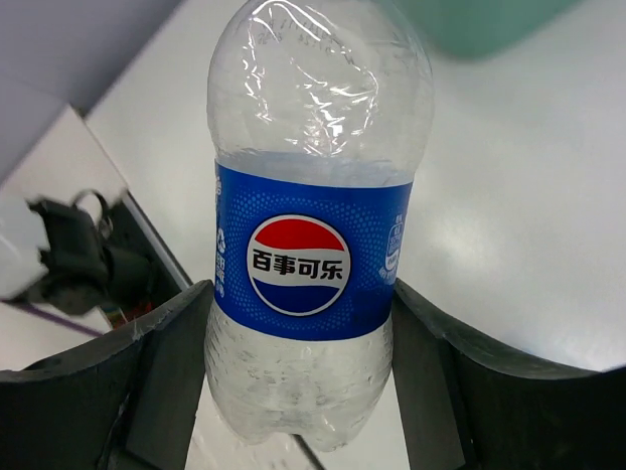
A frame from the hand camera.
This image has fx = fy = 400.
1. Is point x=437, y=19 nearer to the camera than point x=10, y=333, or the other way round? Answer in a sentence.
Point x=437, y=19 is in front.
2. Is point x=496, y=10 nearer to the camera than point x=54, y=306, or the other way round? Answer in a sentence.
Point x=496, y=10 is in front.
3. What is the depth value of point x=468, y=216? Use m. Roughly is fine. Tell me briefly.
Close to 0.35 m.
4. Quick one: depth of point x=616, y=319? Use m. Roughly is fine. Answer in a sentence.
Its depth is about 0.29 m.
